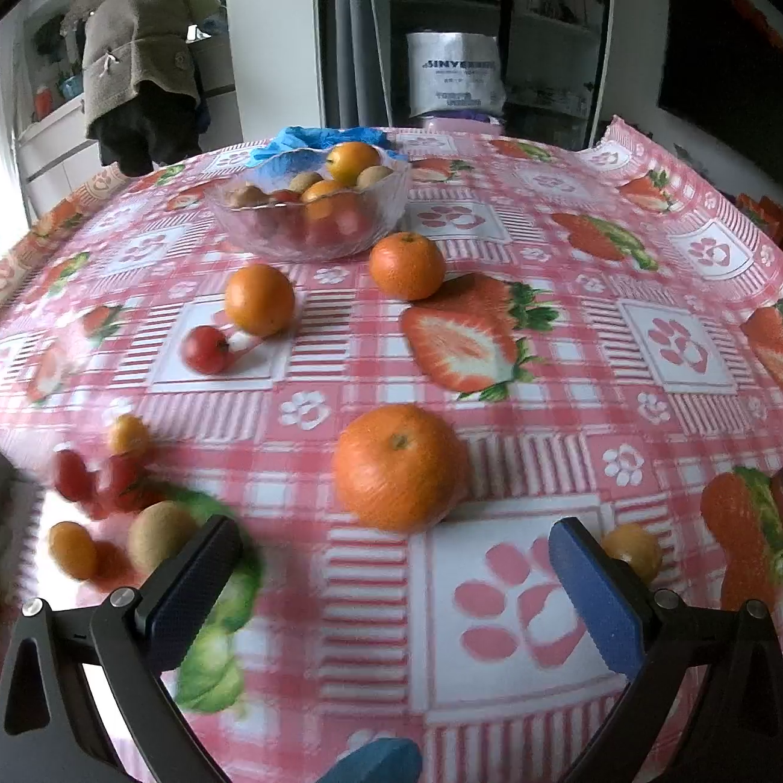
the large orange physical width:
4 centimeters
est. distance the red tomato @ (205, 348) to the kumquat @ (633, 550):
18 centimeters
true distance the large orange @ (398, 467) to the kiwi @ (160, 535):
8 centimeters
